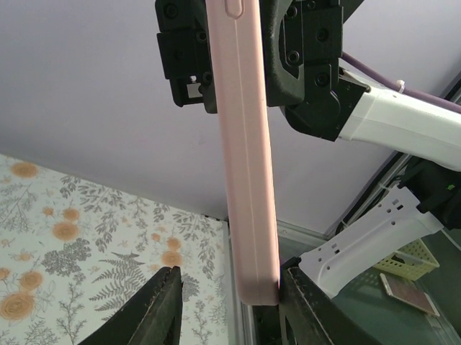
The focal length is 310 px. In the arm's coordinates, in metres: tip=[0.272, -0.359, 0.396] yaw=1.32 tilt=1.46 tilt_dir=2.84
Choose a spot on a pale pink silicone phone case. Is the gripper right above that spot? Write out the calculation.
Pale pink silicone phone case: pixel (233, 14)
Where the gripper would land: (231, 284)
Error right in the picture ≈ -0.027 m
Error up in the picture ≈ 0.015 m
Picture right, in the arm's axes = (cos(yaw), sin(yaw)) = (cos(1.32), sin(1.32)) = (0.248, 0.969)
Picture up, in the arm's axes = (-sin(yaw), cos(yaw)) = (-0.969, 0.248)
Move = error right * picture right + error up * picture up = -0.027 * (0.248, 0.969) + 0.015 * (-0.969, 0.248) = (-0.021, -0.022) m
Goal = tip + move = (0.272, -0.359) + (-0.021, -0.022) = (0.251, -0.381) m
Distance to move = sqrt((-0.021)^2 + (-0.022)^2) = 0.030 m
Lined up (within 0.02 m)? 0.030 >= 0.02, so no
